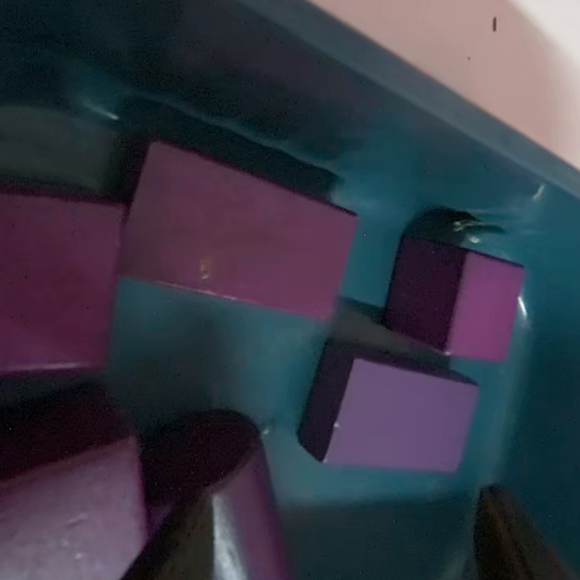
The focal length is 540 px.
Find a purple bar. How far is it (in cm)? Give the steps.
Location: (224, 236)
Endpoints: (220, 296), (256, 178)
Size in the image = sqrt((256 - 220)^2 + (296 - 178)^2) = 123 px
Real size ≈ 2.7 cm
Distance = focal length * real size / size in the image = 540 * 2.7 / 123 = 11.9 cm
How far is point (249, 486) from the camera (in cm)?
12.0
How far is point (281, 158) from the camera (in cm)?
14.4
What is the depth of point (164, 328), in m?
0.134
